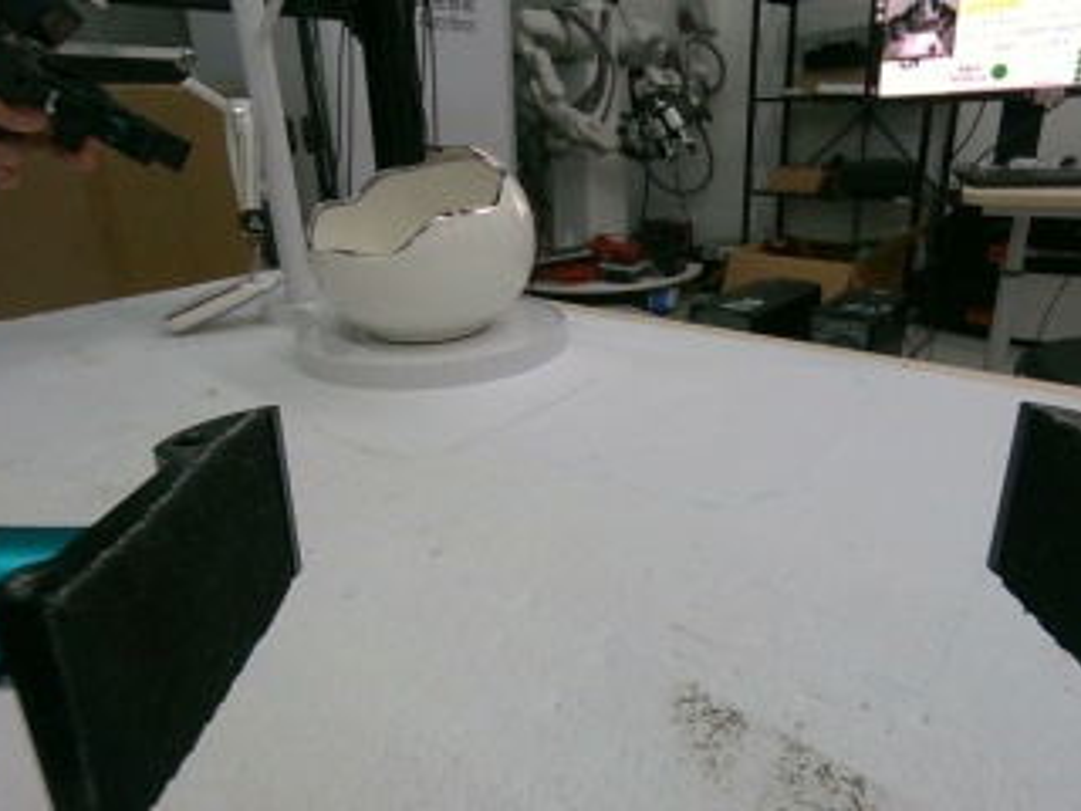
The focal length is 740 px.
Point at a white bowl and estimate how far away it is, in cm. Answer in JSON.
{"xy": [423, 244], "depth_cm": 38.3}
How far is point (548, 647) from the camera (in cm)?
19.8
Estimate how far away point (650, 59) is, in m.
3.088
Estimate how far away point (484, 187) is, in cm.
44.5
